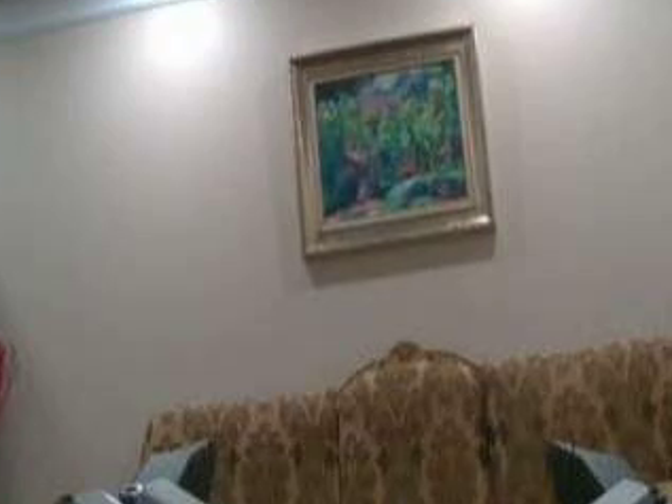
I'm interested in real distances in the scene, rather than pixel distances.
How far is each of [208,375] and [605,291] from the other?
164.2 centimetres

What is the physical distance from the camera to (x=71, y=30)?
3.153 m

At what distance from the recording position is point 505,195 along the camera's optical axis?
9.326 ft

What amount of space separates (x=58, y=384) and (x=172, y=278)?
594mm

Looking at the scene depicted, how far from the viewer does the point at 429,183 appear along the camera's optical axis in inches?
113.77

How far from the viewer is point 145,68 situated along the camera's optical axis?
10.145 feet

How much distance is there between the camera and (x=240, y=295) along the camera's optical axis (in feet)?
9.594

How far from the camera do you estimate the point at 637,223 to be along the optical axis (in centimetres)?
277.0

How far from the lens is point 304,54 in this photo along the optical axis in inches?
118.76

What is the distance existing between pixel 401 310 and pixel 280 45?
102.3 cm

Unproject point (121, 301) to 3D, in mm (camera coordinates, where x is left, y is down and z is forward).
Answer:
(922, 159, 2975)

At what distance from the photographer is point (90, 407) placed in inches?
115.31

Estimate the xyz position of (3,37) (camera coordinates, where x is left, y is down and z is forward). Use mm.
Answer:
(1544, -749, 3185)

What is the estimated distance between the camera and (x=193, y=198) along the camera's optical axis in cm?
299.9

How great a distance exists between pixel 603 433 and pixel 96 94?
2.352 m

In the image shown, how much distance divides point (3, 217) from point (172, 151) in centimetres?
80.0

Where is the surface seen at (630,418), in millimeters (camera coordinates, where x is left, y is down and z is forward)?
(-1012, 428, 2359)

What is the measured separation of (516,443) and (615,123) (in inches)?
44.20
